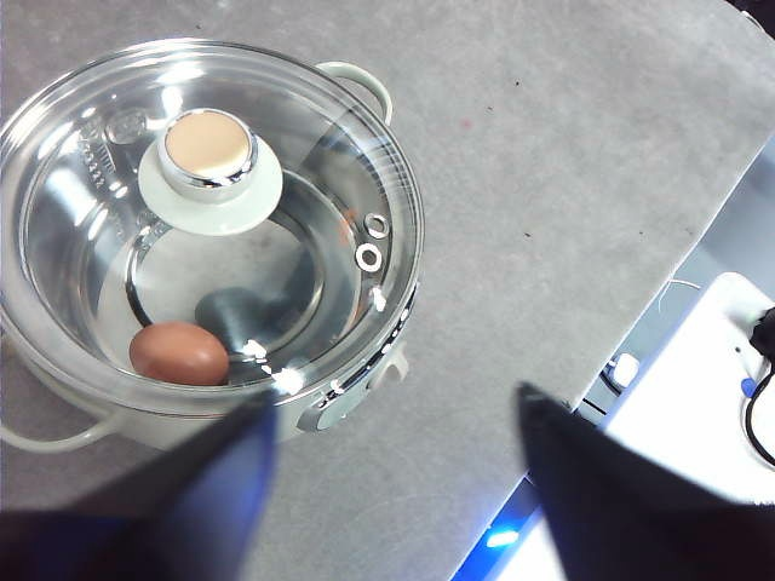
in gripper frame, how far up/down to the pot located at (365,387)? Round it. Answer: down: 11cm
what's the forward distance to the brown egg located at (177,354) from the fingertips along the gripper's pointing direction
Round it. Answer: about 17cm
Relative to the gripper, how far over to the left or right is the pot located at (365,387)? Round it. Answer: left: 2cm
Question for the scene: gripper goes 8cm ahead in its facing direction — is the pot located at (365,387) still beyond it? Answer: yes
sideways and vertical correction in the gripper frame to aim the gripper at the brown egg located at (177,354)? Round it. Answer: left: 13cm, down: 8cm
